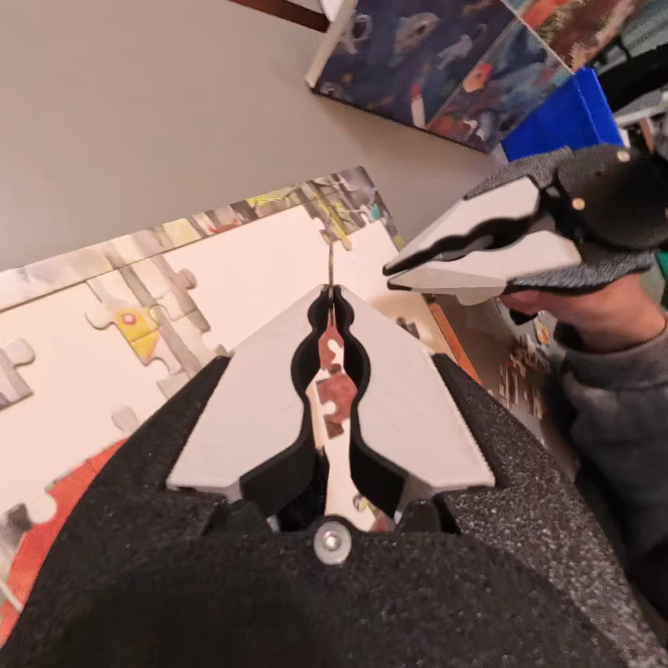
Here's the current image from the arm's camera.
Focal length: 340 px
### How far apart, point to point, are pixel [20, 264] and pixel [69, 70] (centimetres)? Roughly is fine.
10 cm

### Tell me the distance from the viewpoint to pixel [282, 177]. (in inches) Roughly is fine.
9 in

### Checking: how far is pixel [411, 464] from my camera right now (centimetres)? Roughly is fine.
7 cm

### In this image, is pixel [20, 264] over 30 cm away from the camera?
no

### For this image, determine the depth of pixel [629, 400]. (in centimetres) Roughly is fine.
29 cm

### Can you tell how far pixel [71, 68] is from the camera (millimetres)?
157 mm

